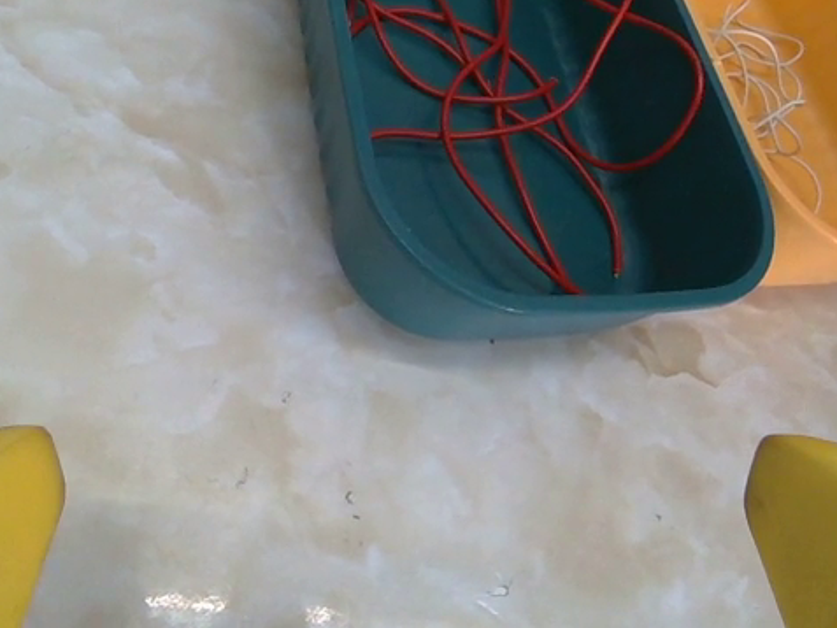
1. Along the approach axis, how far is the teal oblong plastic tray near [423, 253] ahead of the jaws? Reply in plain English.
Roughly 9.5 cm.
2. lateral offset of the teal oblong plastic tray from the gripper fingers? Reply in plain English.
Looks like 0.5 cm right.
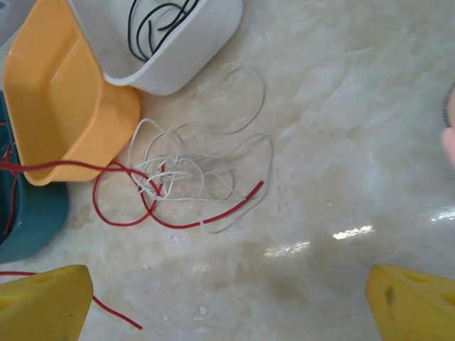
3. Along the approach axis, how far is the teal tray near [41, 206] ahead of the jaws? Reply in plain English.
Roughly 22.0 cm.
4. lateral offset of the shallow orange plastic tray near [68, 115] from the gripper fingers? Reply in plain English.
Looks like 23.2 cm left.
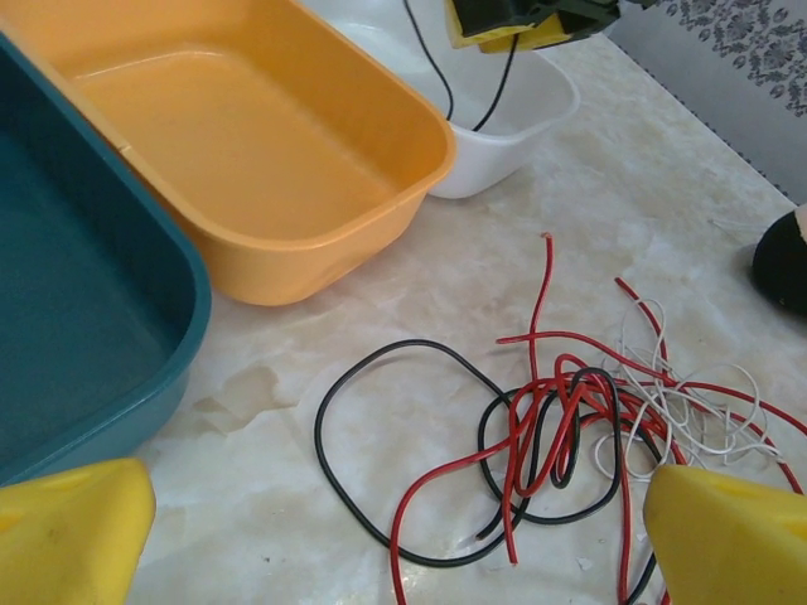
5. Along the approach axis, how far is the deep teal plastic tray near [105, 289] ahead of the jaws? Reply in plain English.
Roughly 14.4 cm.
6. lateral offset of the orange tray near [290, 154] from the gripper fingers? Reply in plain English.
Looks like 7.2 cm left.
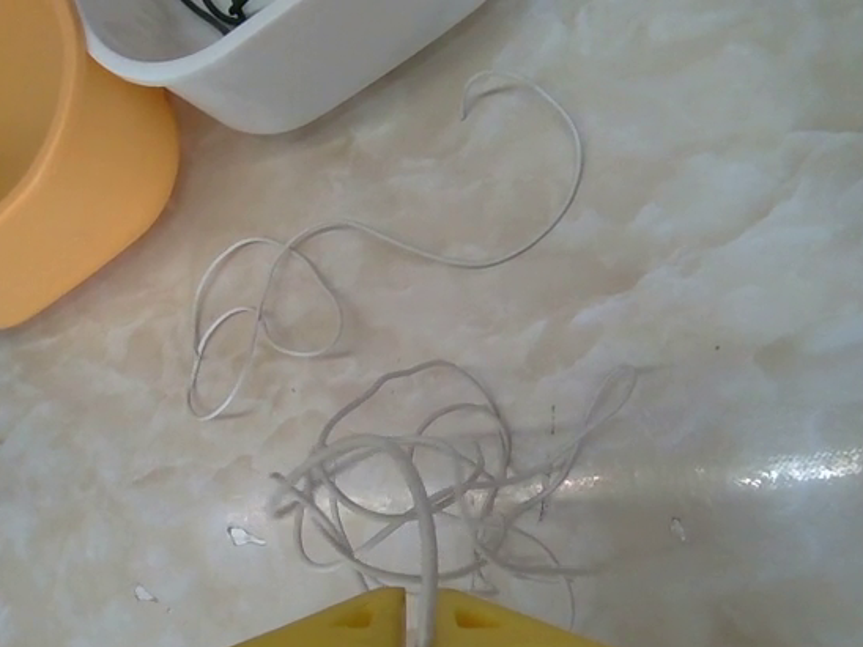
7. Along the approach axis, how far is the shallow orange plastic tray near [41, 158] ahead of the jaws? Reply in plain English.
Roughly 13.8 cm.
8. lateral offset of the shallow orange plastic tray from the gripper fingers? Reply in plain English.
Looks like 11.7 cm left.
